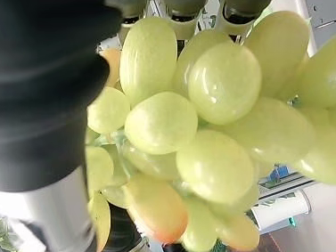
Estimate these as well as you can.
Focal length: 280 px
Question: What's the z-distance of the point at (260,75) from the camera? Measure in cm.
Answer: The point at (260,75) lies at roughly 9.4 centimetres from the camera.

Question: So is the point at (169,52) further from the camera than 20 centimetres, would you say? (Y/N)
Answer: N

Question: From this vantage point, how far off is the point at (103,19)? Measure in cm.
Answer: The camera is separated from the point at (103,19) by 5.9 centimetres.

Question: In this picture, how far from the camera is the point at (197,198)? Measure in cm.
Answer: The distance between the lens and the point at (197,198) is 12.8 centimetres.

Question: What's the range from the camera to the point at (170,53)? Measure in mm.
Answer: From where the picture was taken, the point at (170,53) is about 107 millimetres away.

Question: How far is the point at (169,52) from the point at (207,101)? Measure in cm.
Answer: The point at (207,101) lies at a distance from the point at (169,52) of about 2.6 centimetres.

